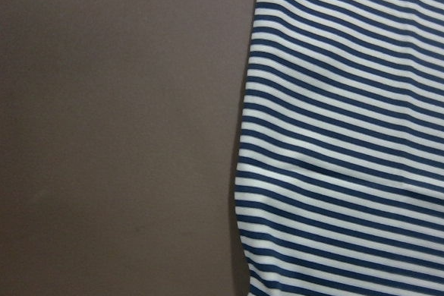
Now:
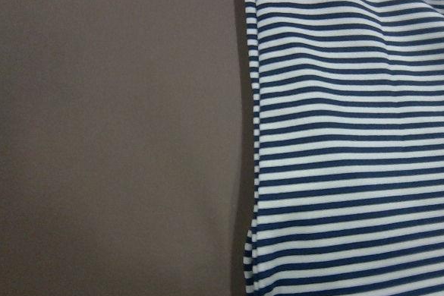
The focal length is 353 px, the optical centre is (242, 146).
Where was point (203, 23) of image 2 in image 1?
out of view
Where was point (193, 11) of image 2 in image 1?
out of view
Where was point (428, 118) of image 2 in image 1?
out of view
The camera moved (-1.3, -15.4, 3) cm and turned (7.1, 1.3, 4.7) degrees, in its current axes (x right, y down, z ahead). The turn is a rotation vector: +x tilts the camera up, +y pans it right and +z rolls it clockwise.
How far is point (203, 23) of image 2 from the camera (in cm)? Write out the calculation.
Match in image 1: out of view, so can't triangulate
Depth by eye ≈ 19.5 cm
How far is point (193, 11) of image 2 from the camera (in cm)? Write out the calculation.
Match in image 1: out of view, so can't triangulate
Depth by eye ≈ 19.6 cm
